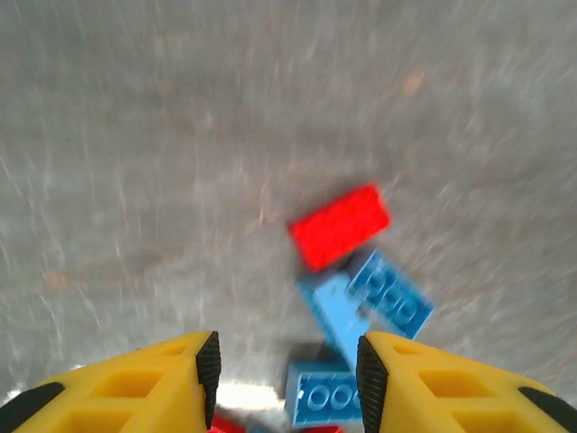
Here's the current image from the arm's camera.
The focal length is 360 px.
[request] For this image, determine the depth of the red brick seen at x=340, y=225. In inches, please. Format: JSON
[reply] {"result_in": 8.9}
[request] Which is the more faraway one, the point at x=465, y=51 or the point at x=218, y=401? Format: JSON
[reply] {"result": "point at x=465, y=51"}
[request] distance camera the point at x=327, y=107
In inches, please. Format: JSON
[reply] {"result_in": 9.7}
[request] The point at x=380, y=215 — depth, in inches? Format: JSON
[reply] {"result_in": 9.3}
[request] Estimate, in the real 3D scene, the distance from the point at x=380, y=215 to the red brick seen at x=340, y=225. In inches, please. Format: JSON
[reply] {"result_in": 1.2}
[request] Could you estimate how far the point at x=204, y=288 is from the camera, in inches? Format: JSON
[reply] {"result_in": 8.7}
